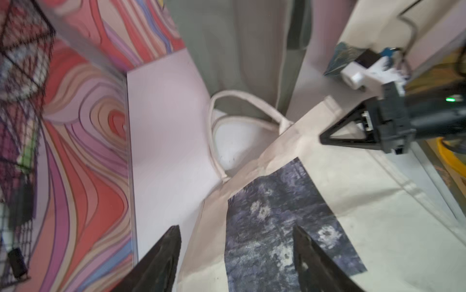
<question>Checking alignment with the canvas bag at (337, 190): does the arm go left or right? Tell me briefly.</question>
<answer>My answer: right.</answer>
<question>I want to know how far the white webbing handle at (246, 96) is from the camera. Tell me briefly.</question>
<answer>Roughly 36.6cm from the viewpoint.</answer>
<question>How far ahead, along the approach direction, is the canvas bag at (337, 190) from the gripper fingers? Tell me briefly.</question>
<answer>Around 11.7cm forward.</answer>
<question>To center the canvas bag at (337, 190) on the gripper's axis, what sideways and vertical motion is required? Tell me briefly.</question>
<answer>The gripper should go 14.8cm to the right and 7.2cm down.</answer>
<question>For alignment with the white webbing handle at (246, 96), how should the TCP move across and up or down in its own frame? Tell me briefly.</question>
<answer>Shift 2.9cm to the right and 1.0cm up.</answer>
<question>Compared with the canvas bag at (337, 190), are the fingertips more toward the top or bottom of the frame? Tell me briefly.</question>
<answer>The fingertips are closer to the bottom edge than the canvas bag at (337, 190).</answer>
